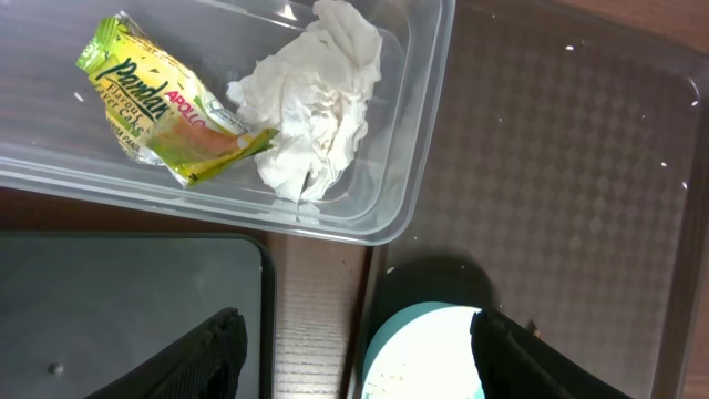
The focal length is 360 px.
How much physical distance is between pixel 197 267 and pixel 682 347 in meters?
0.412

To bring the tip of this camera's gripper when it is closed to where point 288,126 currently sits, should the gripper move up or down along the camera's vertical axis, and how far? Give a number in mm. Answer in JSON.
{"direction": "up", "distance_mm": 74}

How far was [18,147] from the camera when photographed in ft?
0.710

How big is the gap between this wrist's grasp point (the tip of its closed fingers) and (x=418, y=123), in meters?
0.100

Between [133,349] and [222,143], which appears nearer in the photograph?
[222,143]

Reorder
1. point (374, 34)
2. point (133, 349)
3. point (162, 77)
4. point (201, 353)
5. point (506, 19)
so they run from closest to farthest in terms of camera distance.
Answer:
point (201, 353) < point (374, 34) < point (162, 77) < point (133, 349) < point (506, 19)

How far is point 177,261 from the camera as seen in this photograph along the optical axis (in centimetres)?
23.7

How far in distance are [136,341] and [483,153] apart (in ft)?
0.914

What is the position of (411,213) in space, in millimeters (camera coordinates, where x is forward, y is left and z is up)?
(166, -25, -6)

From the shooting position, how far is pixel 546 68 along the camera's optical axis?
0.288m

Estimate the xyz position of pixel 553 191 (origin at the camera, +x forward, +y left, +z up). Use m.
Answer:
(0.294, -0.161, 0.007)

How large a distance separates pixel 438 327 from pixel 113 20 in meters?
0.277

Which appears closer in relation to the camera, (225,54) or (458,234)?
(225,54)

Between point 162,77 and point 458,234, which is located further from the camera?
point 458,234

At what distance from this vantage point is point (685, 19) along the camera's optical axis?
0.318m

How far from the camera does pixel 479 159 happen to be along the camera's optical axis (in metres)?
0.279

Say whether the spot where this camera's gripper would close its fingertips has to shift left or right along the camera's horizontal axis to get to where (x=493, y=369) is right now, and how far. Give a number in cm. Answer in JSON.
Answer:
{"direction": "right", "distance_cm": 3.3}

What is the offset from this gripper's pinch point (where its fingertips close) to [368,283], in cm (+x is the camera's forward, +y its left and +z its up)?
(16.9, -0.9, -2.7)

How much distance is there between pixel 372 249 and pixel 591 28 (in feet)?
0.836

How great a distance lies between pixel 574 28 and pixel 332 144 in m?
0.230

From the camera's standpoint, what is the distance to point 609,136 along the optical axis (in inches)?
11.96

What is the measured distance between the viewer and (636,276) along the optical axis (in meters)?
0.315

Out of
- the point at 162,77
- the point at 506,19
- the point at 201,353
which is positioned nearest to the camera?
the point at 201,353

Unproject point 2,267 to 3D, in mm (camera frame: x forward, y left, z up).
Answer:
(216, 215, -41)

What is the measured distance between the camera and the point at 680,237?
0.322 m

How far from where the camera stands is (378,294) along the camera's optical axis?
266 millimetres

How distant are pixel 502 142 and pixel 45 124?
31.2cm
